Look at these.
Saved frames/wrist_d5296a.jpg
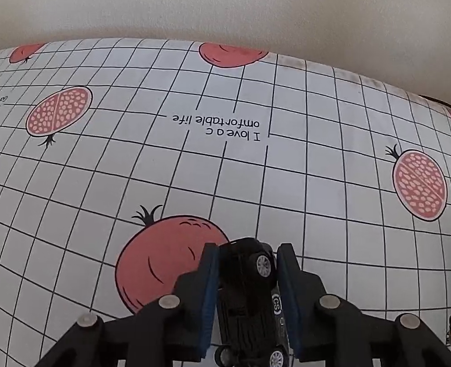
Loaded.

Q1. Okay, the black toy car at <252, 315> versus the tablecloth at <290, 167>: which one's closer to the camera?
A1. The black toy car

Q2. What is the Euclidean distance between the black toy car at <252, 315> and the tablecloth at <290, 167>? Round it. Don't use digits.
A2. Four inches

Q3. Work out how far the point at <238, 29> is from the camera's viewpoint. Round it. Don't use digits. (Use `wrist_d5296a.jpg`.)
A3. Twelve inches

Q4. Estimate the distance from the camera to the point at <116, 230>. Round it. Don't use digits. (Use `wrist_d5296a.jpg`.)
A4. Six inches

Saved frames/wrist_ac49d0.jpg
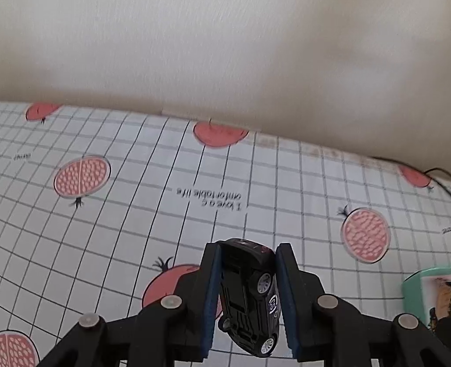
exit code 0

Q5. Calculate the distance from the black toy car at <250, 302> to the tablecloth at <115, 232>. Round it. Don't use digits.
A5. Seven inches

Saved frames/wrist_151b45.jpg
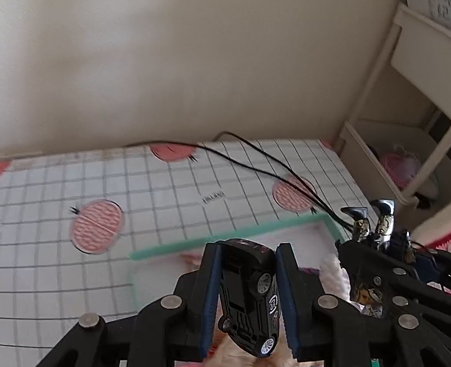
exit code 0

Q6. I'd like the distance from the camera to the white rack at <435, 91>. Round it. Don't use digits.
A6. Twelve inches

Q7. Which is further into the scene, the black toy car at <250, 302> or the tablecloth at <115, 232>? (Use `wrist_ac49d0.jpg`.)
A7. The tablecloth

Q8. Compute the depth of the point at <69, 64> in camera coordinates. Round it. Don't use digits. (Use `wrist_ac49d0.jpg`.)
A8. Fifteen inches

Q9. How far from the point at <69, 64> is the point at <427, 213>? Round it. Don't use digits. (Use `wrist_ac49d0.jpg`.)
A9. Twenty-three inches

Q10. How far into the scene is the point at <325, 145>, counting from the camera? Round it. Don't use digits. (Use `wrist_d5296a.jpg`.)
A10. Seven inches

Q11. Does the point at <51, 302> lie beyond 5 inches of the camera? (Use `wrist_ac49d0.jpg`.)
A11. Yes

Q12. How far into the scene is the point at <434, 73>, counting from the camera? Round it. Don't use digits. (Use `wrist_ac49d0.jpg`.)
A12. Eleven inches

